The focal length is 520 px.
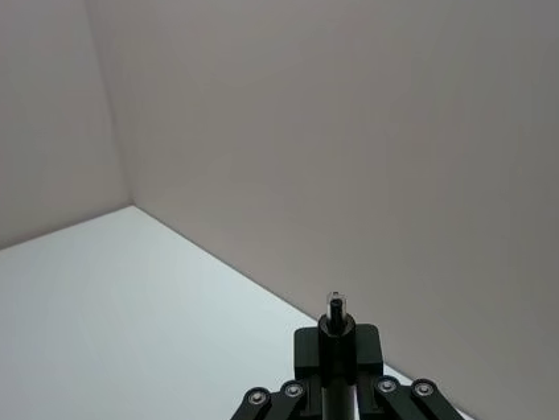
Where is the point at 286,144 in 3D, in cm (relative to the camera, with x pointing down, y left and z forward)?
(-6.8, -0.7, 53.9)

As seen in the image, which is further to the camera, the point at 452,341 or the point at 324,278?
the point at 324,278

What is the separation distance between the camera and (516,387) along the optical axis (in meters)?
0.411

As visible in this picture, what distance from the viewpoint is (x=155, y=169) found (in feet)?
2.731

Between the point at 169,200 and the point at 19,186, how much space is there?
8.99 inches

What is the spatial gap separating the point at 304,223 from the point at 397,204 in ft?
0.477

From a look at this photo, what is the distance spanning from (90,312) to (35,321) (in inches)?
2.65

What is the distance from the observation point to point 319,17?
1.424 feet

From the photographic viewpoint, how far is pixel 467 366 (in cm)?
44.7

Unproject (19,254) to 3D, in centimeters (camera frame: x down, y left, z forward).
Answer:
(6.6, 39.3, 82.4)

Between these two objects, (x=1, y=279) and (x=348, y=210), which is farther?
(x=1, y=279)

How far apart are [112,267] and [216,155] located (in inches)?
9.32

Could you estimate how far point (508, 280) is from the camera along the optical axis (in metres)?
0.380

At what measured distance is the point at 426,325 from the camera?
18.54 inches

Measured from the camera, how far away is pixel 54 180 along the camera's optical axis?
0.853m

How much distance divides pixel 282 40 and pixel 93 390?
40.0cm

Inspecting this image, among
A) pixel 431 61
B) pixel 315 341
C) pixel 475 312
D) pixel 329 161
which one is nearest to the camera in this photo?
pixel 315 341

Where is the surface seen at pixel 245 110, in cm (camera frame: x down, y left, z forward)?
(-11.0, 3.7, 57.3)

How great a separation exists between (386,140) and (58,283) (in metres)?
0.523

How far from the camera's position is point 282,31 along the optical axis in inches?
18.79

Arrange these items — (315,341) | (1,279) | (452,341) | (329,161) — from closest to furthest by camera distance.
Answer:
(315,341)
(452,341)
(329,161)
(1,279)

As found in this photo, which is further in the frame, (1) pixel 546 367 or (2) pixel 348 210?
(2) pixel 348 210

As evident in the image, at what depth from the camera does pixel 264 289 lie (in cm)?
67.3
